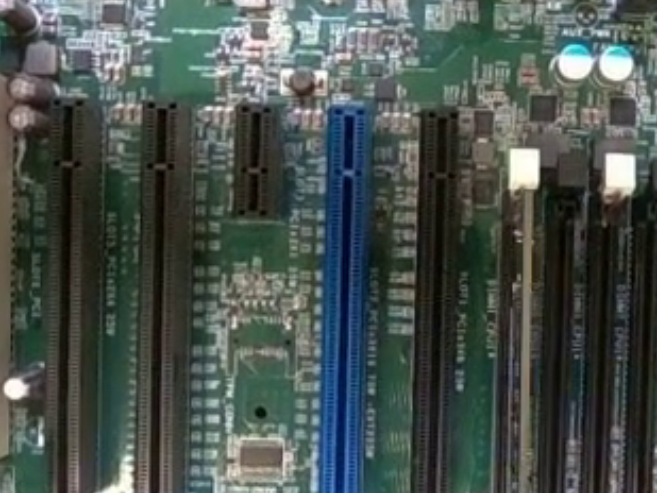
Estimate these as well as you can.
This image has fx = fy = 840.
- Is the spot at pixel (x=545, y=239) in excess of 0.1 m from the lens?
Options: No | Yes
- Yes
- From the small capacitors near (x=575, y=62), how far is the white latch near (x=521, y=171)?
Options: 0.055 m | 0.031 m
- 0.031 m
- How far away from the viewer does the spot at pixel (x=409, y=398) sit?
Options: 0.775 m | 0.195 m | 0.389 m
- 0.195 m
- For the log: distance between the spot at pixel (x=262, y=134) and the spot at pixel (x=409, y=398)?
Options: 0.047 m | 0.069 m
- 0.069 m
